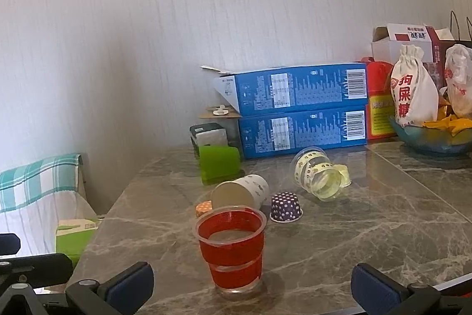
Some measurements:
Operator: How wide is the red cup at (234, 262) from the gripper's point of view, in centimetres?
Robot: ~6.4 cm
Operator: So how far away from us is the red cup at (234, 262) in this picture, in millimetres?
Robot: ~301 mm
